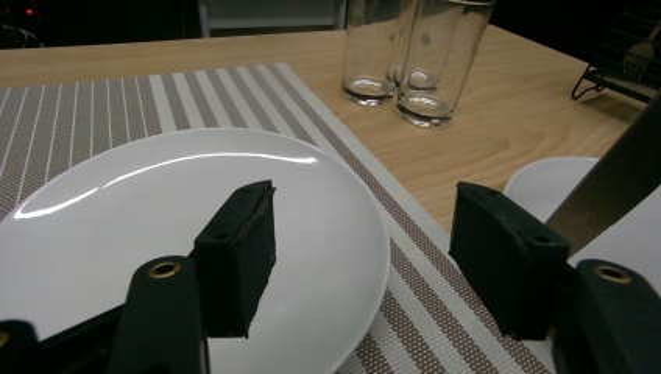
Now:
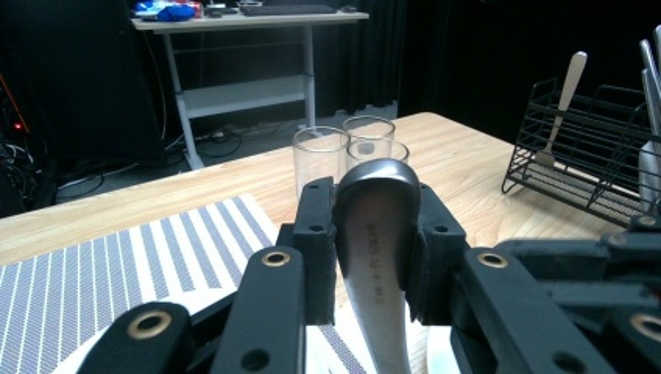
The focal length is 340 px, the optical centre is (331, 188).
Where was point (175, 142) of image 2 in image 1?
hidden
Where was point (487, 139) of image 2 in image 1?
[552, 53]
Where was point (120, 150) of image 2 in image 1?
hidden
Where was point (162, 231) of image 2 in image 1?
[186, 81]
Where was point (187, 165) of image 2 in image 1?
hidden
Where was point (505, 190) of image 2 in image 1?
[576, 96]
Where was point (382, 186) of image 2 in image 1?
moved
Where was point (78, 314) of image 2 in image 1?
[91, 138]
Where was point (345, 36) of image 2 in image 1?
out of view
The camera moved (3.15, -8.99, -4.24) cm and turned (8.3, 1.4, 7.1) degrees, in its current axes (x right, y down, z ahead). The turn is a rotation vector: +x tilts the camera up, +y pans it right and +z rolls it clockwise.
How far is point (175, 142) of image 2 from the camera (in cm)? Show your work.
Same point in image 1: hidden, so can't triangulate
Estimated depth ≈ 189.9 cm
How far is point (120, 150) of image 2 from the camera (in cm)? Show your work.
Same point in image 1: hidden, so can't triangulate
Estimated depth ≈ 159.0 cm
